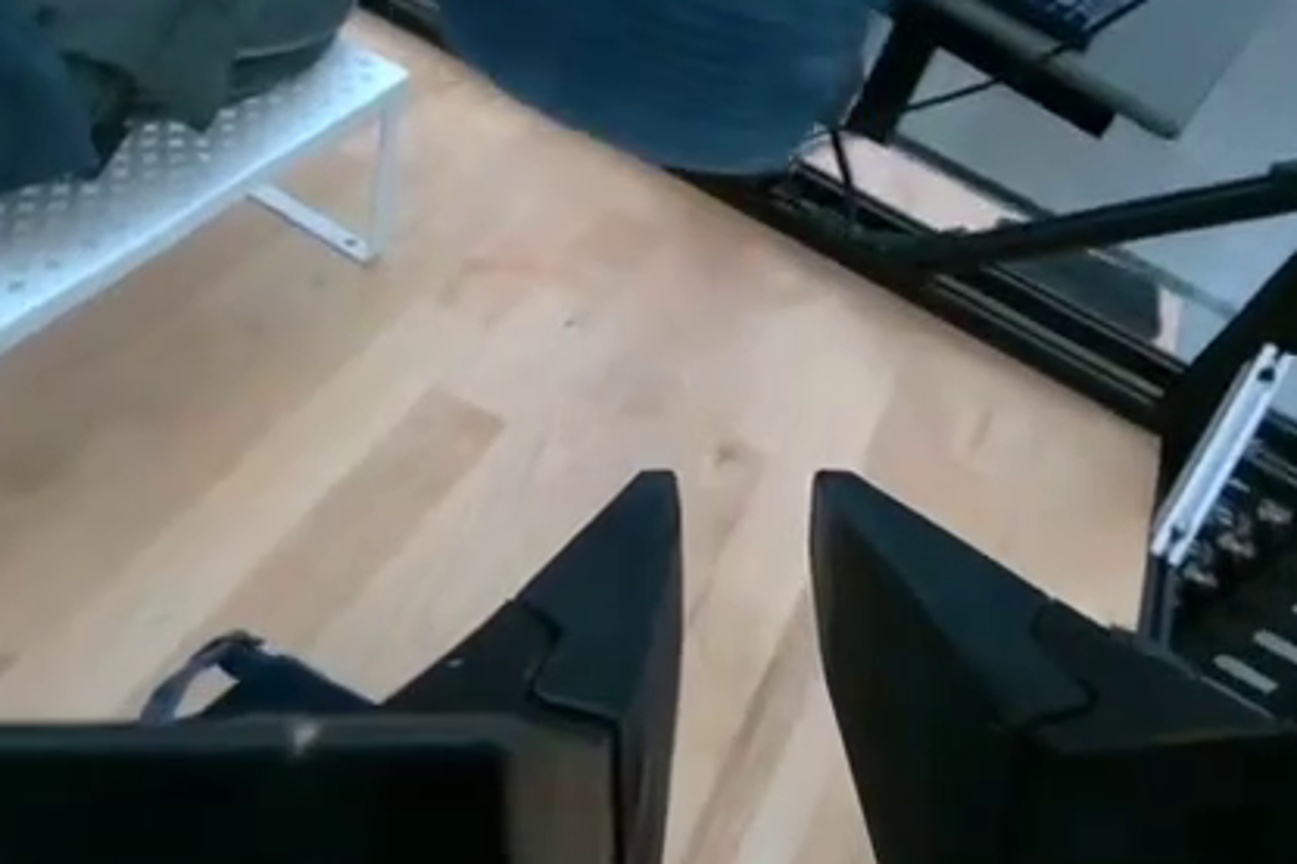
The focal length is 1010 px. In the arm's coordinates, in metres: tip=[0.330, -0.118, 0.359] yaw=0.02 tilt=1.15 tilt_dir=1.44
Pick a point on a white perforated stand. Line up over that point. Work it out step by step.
White perforated stand: pixel (60, 238)
Spot straight below the gripper: below the image
Error right in the image ≈ -0.182 m
Error up in the image ≈ 0.247 m
Image right, in the arm's axes = (cos(yaw), sin(yaw)) = (cos(0.02), sin(0.02)) = (1.000, 0.020)
Image up, in the arm's axes = (-sin(yaw), cos(yaw)) = (-0.020, 1.000)
Move = error right · image right + error up · image up = -0.182 · (1.000, 0.020) + 0.247 · (-0.020, 1.000) = (-0.187, 0.243) m
New position = tip + move = (0.330, -0.118) + (-0.187, 0.243) = (0.143, 0.125) m
Length of the move = √((-0.187)² + 0.243²) = 0.307 m
Lined up to begin with (within 0.02 m)? 0.307 ≥ 0.02, so no
